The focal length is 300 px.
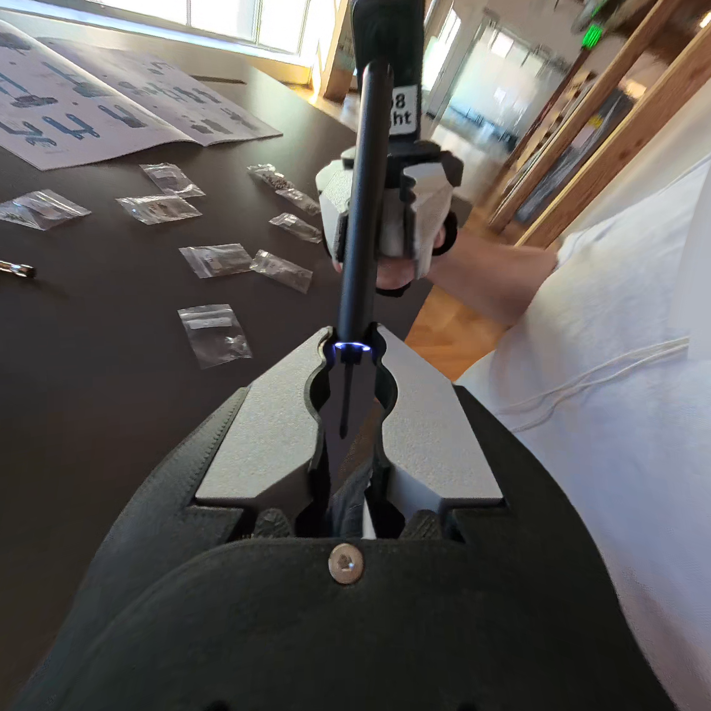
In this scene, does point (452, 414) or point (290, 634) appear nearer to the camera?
point (290, 634)

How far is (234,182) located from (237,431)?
417 mm

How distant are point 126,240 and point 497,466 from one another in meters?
0.328

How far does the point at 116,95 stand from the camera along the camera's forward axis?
385 mm

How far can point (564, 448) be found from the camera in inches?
6.83

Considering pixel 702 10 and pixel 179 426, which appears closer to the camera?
pixel 179 426

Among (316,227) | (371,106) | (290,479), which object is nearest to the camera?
(290,479)

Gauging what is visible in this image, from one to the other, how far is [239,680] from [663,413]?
0.185 metres

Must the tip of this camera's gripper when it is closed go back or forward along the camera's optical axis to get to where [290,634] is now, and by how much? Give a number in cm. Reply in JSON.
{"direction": "back", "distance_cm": 11.0}

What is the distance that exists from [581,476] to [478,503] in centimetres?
13.8

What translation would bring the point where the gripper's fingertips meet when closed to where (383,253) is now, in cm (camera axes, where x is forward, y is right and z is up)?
(0.7, 1.6, 4.0)

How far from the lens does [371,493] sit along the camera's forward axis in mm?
192

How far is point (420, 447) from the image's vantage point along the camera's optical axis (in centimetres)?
7.5

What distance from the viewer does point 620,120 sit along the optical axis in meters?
4.299

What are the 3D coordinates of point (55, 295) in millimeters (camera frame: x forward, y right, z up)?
(207, -208, 42)

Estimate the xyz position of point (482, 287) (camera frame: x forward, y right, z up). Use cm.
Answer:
(33.8, 14.4, 7.7)

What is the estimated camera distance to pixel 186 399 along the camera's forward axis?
7.80 inches

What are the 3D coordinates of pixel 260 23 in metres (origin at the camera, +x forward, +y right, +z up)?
(4.170, -1.333, 4.636)

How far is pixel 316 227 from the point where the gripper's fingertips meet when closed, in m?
0.298

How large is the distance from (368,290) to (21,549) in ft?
0.625

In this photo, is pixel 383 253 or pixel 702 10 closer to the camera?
pixel 383 253

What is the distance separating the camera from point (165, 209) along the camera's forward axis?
30.6cm

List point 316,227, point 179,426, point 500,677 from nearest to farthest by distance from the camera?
1. point 500,677
2. point 179,426
3. point 316,227

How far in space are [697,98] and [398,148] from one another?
6.770 m

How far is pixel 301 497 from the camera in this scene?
7.2 cm

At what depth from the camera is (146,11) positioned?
304.1cm

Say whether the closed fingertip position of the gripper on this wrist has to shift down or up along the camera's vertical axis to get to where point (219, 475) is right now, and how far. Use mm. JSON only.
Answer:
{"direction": "down", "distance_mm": 42}
